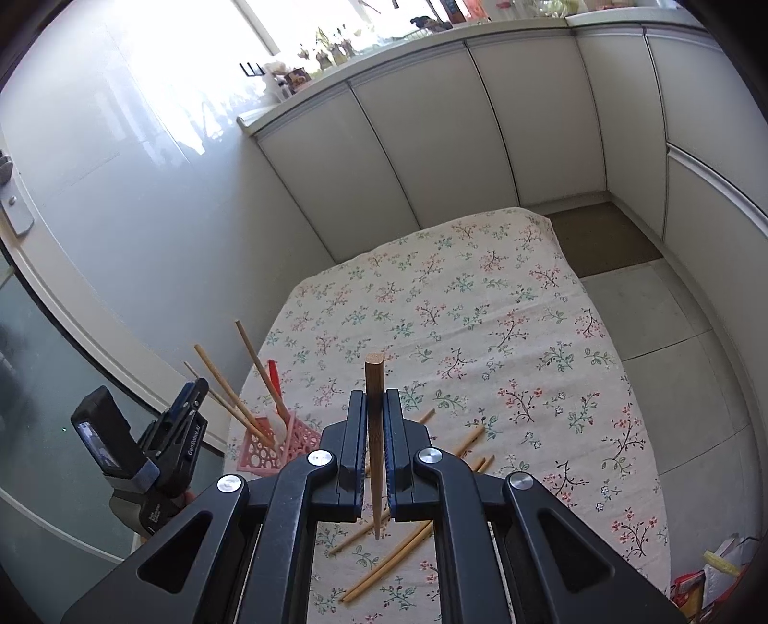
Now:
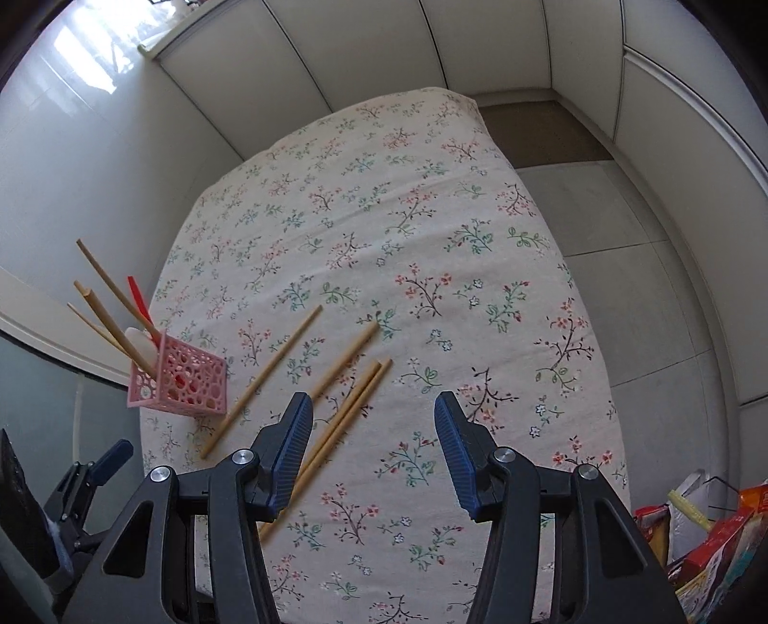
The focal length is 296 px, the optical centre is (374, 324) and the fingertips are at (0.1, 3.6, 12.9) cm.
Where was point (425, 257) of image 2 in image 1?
[522, 374]
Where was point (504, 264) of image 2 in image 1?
[582, 379]
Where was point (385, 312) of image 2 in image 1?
[489, 418]
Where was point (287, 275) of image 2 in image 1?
[400, 379]
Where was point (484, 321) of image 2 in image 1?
[566, 425]
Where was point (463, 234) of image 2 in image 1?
[551, 355]
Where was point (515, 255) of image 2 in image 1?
[590, 371]
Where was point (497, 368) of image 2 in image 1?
[574, 460]
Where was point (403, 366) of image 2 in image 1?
[503, 461]
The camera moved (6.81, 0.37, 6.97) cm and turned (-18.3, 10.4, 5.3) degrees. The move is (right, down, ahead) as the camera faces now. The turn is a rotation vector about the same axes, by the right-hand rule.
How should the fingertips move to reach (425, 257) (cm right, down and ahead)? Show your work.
Match in image 1: (522, 374)
Lens distortion: too large to triangulate
Depth by eye ≈ 28.8 cm
Right of the camera ≈ 5.1 cm
Down from the camera ≈ -6.7 cm
From the fingertips = (right, down, depth) - fingertips = (5.1, -6.7, 28.8) - (0.1, 3.6, 12.9) = (5.0, -10.3, 15.9) cm
Between the fingers? no
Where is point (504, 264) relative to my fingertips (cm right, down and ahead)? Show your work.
Match in image 1: (582, 379)
Lens distortion: too large to triangulate
Depth by eye ≈ 25.5 cm
Right of the camera ≈ 12.2 cm
Down from the camera ≈ -5.6 cm
From the fingertips = (right, down, depth) - fingertips = (12.2, -5.6, 25.5) - (0.1, 3.6, 12.9) = (12.1, -9.2, 12.6) cm
Between the fingers? no
